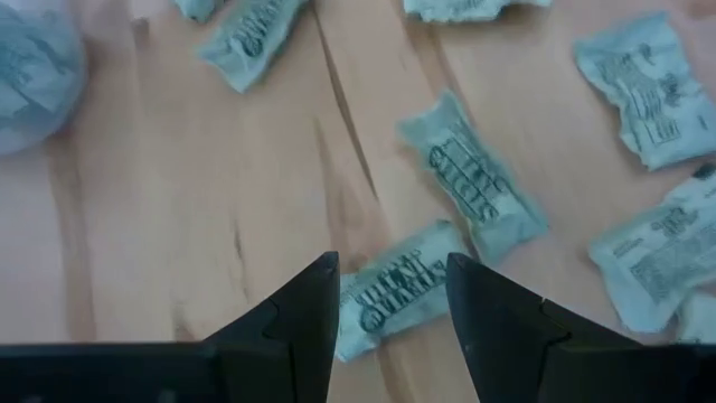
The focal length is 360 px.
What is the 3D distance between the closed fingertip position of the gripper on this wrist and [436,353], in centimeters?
3.3

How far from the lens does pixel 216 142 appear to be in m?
0.150

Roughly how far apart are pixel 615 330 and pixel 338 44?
0.146 m

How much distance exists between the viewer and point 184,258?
140 mm

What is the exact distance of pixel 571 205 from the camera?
0.404 ft

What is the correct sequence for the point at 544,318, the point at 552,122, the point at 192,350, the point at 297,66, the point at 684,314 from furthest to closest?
the point at 297,66 → the point at 552,122 → the point at 684,314 → the point at 544,318 → the point at 192,350

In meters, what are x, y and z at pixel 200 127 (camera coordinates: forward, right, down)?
(0.153, -0.068, -0.034)

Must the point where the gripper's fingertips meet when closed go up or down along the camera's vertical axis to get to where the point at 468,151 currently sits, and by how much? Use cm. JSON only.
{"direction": "up", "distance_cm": 3.8}

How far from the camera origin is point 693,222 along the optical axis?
111 mm

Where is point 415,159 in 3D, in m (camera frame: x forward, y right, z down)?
(0.136, 0.020, -0.017)

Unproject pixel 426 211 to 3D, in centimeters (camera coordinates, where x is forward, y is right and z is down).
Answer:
(13.0, 2.3, 0.2)

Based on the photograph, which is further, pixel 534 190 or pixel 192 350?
pixel 534 190

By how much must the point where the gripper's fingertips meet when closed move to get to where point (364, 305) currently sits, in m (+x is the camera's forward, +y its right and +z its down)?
(0.006, -0.009, 0.012)

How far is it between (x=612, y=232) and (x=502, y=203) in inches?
1.39

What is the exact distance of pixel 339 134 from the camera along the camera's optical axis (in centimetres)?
14.3

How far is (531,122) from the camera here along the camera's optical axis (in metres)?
0.132

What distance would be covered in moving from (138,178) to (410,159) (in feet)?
0.373

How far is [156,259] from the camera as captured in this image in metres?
0.141

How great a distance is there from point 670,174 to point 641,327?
0.172ft

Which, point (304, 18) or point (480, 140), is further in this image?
point (304, 18)

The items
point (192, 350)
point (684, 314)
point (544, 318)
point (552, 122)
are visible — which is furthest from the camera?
point (552, 122)

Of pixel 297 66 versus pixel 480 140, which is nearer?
pixel 480 140

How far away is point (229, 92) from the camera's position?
156mm

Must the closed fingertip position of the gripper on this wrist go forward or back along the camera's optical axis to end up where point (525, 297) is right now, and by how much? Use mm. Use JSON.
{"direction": "back", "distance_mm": 34}

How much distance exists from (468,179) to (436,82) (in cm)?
4.5

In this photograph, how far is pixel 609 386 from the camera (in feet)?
0.150

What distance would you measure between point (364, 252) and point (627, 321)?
0.281ft
